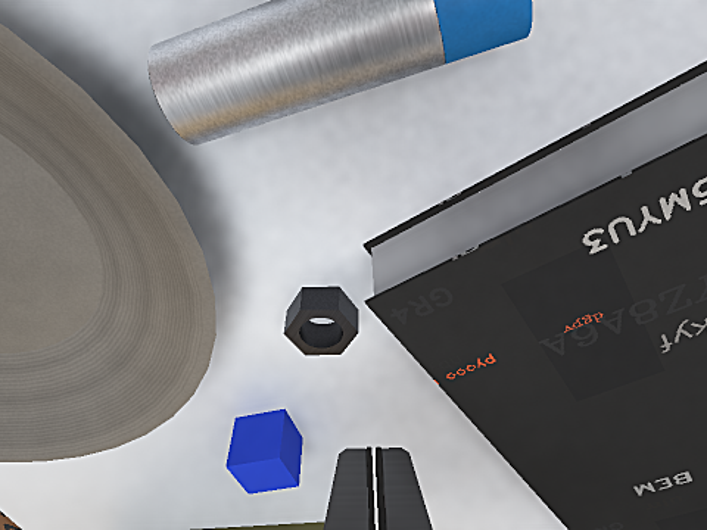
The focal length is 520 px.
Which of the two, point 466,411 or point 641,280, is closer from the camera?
point 641,280

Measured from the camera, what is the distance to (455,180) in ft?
0.439

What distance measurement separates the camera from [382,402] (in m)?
0.193

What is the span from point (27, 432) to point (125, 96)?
0.400ft

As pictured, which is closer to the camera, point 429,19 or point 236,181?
point 429,19

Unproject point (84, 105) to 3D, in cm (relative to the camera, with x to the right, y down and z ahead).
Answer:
(-5.1, -3.0, 9.9)

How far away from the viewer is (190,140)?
107 millimetres

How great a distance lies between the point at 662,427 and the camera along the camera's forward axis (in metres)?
0.162

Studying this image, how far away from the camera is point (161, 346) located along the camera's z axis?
0.150 metres

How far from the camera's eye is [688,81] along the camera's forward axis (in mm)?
117

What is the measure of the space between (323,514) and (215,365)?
112mm

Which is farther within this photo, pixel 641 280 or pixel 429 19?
pixel 641 280

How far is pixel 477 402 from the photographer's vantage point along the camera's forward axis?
0.153 meters

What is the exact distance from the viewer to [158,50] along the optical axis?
100 mm

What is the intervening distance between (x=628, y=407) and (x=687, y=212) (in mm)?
69

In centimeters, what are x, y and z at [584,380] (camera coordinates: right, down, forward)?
(6.5, 3.3, 14.7)

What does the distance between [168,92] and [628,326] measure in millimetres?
121
